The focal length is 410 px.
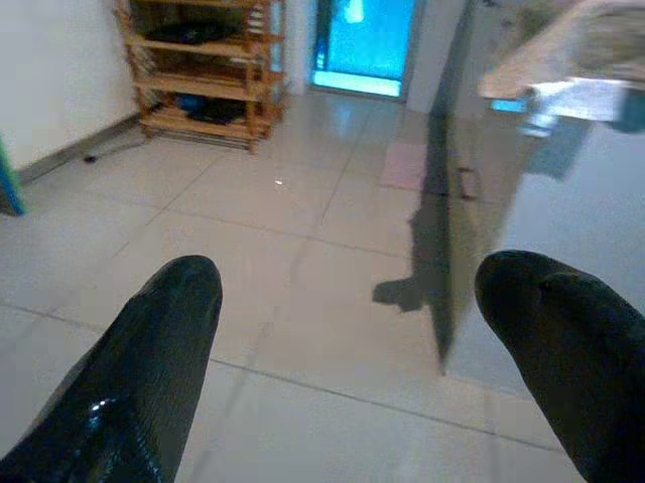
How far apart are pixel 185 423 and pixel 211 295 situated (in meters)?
0.027

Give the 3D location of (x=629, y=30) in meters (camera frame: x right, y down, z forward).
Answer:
(0.361, -0.243, 0.487)

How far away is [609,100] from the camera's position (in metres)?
0.525

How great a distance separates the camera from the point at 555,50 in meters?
0.499

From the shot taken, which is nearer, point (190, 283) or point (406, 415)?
point (190, 283)

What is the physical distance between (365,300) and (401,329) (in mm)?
128

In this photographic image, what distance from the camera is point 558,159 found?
0.599 m

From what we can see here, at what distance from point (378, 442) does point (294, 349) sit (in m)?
0.273

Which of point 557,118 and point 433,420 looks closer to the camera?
point 557,118

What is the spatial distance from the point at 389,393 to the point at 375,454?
133mm

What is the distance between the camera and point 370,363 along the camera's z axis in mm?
947

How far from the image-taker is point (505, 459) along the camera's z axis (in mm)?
803

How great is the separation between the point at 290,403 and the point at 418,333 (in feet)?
1.188

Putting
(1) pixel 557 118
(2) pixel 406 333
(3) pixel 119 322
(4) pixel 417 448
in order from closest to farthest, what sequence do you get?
(3) pixel 119 322 → (1) pixel 557 118 → (4) pixel 417 448 → (2) pixel 406 333

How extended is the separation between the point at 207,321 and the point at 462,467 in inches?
34.14

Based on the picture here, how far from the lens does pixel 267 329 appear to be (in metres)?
1.010

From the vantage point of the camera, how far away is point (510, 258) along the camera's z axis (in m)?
0.093

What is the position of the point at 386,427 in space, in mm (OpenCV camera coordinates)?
(129, 388, 836)

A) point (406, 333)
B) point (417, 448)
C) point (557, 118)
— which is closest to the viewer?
point (557, 118)

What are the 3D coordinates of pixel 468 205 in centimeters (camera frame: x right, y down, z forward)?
(35.5, -7.6, 100.7)

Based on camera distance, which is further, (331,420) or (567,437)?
(331,420)

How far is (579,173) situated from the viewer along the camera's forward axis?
1.971 ft

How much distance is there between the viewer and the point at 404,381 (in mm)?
917
